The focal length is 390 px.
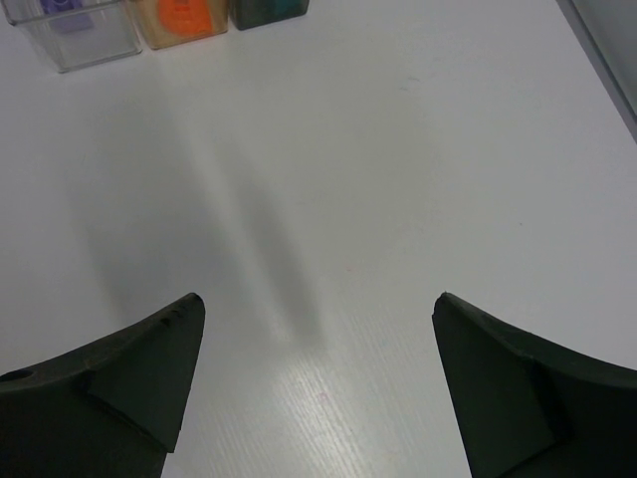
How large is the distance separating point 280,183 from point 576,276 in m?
0.307

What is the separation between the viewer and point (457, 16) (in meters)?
0.419

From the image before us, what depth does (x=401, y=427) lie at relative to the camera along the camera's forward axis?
33.2cm

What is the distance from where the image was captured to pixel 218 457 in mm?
303

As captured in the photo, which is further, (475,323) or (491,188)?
(491,188)

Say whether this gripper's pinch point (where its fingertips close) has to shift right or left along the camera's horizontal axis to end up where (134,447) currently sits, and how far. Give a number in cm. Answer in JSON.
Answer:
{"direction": "left", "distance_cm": 4.3}

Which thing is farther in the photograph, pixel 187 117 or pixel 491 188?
pixel 491 188

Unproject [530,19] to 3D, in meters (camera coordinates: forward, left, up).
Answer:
(0.436, -0.234, 0.250)

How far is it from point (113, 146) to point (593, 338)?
0.479 metres

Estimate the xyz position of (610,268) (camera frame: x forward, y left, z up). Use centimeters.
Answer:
(39.6, -29.4, -2.7)

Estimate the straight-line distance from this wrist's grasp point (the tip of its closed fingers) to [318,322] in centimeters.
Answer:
19.2

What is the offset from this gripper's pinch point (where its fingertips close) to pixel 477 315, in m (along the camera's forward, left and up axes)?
(-0.033, -0.047, 0.002)

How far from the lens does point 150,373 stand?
0.332 ft

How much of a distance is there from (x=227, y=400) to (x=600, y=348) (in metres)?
0.355

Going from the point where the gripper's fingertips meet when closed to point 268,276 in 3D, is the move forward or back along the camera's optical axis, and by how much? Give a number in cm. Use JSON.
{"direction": "forward", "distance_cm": 18.6}

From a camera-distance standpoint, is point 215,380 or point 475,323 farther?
point 215,380

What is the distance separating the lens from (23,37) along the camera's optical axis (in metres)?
0.333

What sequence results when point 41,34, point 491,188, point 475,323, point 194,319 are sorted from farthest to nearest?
1. point 491,188
2. point 41,34
3. point 194,319
4. point 475,323

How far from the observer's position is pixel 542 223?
39.1cm

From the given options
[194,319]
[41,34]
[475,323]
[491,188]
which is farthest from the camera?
[491,188]

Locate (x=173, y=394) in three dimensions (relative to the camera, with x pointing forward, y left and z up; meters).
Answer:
(0.117, 0.045, -0.046)

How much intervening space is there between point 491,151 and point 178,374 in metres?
0.374

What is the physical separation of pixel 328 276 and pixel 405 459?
167mm

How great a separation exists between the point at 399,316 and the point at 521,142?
0.225 meters

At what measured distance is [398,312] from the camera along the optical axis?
34.9 centimetres

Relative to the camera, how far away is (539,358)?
83mm

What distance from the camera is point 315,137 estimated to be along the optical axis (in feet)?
1.196
